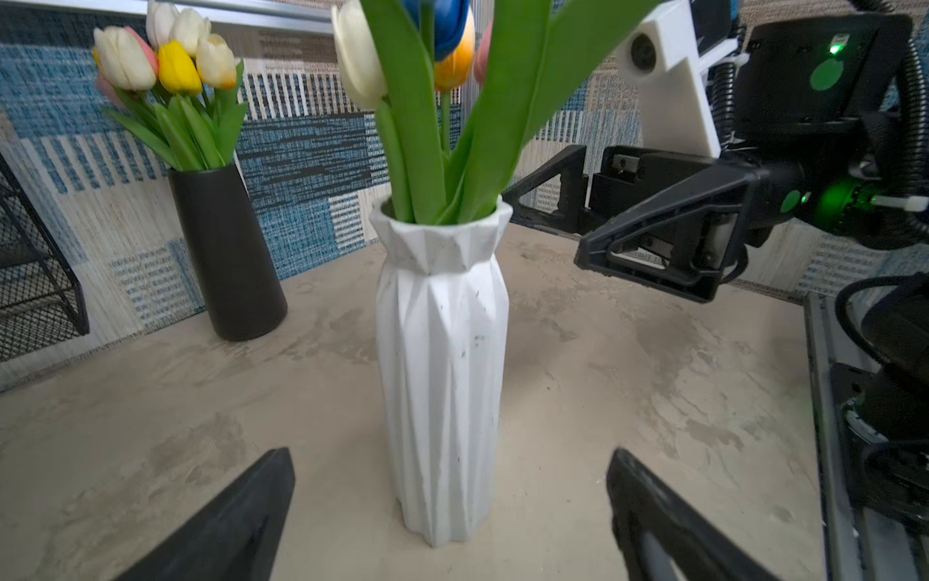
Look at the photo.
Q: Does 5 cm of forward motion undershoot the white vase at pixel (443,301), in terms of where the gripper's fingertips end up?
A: yep
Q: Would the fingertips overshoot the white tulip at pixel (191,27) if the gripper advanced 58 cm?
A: yep
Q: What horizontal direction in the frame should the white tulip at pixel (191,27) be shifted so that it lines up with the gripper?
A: right
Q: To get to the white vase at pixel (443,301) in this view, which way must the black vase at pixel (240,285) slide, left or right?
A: right
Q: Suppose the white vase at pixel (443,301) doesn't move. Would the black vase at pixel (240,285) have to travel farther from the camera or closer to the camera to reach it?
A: closer
